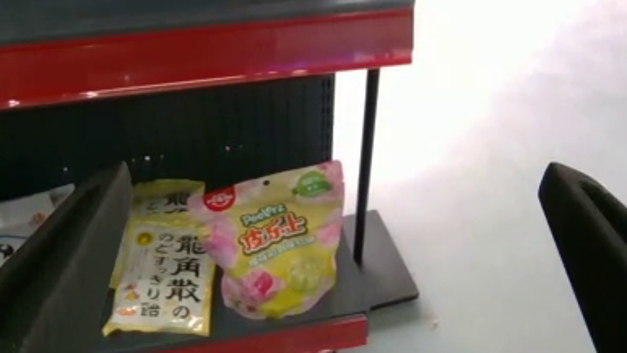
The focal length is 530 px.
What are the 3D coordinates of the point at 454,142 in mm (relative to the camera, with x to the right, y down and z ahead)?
(457, -107, 1753)

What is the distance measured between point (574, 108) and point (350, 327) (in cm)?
154.4

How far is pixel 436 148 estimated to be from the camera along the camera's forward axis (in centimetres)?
172.4

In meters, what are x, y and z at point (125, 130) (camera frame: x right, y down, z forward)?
(-0.279, -0.067, 0.791)

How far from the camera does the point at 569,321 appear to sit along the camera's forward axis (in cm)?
127.7

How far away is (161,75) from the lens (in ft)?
1.22

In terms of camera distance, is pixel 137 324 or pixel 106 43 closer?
pixel 106 43

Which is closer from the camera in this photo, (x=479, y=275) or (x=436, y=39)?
(x=479, y=275)

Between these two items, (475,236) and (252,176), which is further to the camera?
(475,236)

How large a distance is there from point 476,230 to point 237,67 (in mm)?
1232

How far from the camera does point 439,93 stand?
1.94 meters

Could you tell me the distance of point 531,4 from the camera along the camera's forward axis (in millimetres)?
2412

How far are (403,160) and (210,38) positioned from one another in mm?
1359

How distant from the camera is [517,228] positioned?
1490 millimetres

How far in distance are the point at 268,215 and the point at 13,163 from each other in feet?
1.45

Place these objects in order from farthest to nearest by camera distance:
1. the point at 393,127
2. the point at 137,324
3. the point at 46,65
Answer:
1. the point at 393,127
2. the point at 137,324
3. the point at 46,65

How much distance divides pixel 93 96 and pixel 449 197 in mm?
1329

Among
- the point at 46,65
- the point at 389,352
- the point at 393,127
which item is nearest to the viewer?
the point at 46,65

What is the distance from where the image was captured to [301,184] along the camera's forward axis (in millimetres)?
589

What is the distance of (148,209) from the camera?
78.9 centimetres

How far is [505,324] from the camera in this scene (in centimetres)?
126.4

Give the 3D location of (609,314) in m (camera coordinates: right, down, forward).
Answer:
(0.055, 0.026, 0.100)

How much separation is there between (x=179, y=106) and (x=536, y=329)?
98.2 centimetres
